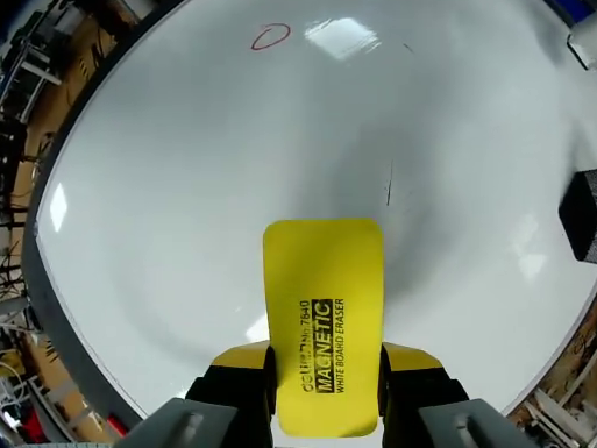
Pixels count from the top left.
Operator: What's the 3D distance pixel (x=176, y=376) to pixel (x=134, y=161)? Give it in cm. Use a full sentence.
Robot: The straight-line distance between pixel (x=176, y=376) and pixel (x=134, y=161) is 18.7 cm.
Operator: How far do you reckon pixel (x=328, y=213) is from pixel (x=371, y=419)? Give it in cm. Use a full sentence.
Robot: Pixel (x=328, y=213) and pixel (x=371, y=419) sit about 11.8 cm from each other.
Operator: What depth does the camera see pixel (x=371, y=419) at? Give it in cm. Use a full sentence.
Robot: Along the camera's viewing axis, pixel (x=371, y=419) is 7.9 cm out.
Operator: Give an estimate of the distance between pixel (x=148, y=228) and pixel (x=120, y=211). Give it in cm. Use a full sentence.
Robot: The distance of pixel (x=148, y=228) from pixel (x=120, y=211) is about 4.0 cm.
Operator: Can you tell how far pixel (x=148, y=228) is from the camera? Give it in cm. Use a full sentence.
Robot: Looking through the camera, pixel (x=148, y=228) is about 16.8 cm away.
